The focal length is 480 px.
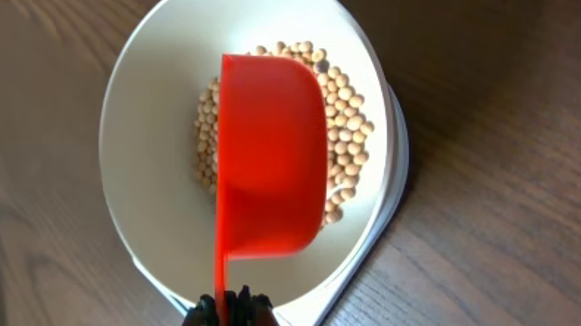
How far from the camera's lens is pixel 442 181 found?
0.932ft

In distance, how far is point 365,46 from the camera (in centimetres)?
19.4

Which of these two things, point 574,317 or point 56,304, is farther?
point 56,304

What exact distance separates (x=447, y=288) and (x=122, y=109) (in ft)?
0.693

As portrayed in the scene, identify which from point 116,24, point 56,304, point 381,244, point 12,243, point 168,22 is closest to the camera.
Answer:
point 168,22

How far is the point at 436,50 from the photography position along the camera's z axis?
0.938 feet

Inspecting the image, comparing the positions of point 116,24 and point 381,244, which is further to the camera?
point 116,24

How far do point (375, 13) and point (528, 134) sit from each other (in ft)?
0.359

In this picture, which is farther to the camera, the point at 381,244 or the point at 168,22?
the point at 381,244

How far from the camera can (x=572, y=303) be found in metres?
0.257

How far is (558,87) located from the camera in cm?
26.1

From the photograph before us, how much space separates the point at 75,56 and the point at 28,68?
0.077 m

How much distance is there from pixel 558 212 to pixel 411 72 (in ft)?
0.344

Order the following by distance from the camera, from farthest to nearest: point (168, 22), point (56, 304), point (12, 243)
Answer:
point (12, 243)
point (56, 304)
point (168, 22)

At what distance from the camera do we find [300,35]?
0.270m

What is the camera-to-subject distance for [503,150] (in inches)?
10.66

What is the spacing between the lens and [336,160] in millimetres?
266

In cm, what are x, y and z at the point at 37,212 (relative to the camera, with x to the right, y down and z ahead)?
(-25.7, 5.0, 45.1)

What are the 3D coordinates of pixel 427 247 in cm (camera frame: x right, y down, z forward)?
(7.6, 4.8, 28.7)

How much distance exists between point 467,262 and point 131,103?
20.9 centimetres

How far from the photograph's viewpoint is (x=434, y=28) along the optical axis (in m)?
0.287

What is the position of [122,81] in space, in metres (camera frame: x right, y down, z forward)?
(-0.096, -0.047, 0.263)

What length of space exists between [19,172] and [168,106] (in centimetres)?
27.7
